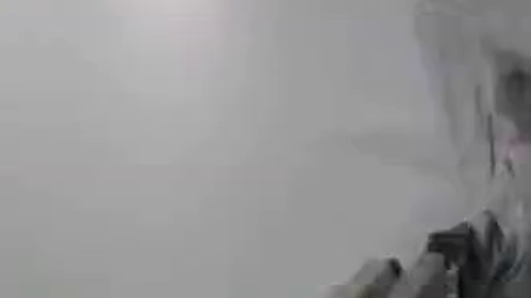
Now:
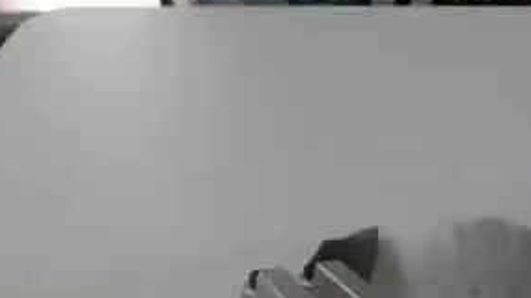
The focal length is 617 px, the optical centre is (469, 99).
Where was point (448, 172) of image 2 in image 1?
[388, 14]
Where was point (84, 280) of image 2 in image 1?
[142, 14]
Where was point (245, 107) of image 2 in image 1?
out of view
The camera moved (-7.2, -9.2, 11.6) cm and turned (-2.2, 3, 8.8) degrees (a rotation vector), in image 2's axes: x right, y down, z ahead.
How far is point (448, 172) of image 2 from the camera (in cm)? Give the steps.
Match in image 1: (388, 14)
Lens distortion: small
With the camera's turn undone = (388, 14) rotated by (2.2, -3, -8.8) degrees = (340, 5)
Shift in y = 5 - 172 = -167 px
Pixels from centre = 5 - 99 = -94 px
Depth = (focal length · move down - pixels from centre · move ahead) / shift = (617 · (-9.2) - (-94) · 11.6) / (-167) = (-5676.4 - (-1090.4)) / (-167) = -4586 / (-167) = 27.5 cm
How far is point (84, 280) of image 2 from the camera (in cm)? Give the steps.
Match in image 1: (142, 14)
Lens distortion: small
With the camera's turn undone = (142, 14) rotated by (2.2, -3, -8.8) degrees = (86, 42)
Shift in y = 42 - 280 = -238 px
Pixels from centre = 42 - 99 = -57 px
Depth = (focal length · move down - pixels from centre · move ahead) / shift = (617 · (-9.2) - (-57) · 11.6) / (-238) = (-5676.4 - (-661.2)) / (-238) = -5015.2 / (-238) = 21.1 cm
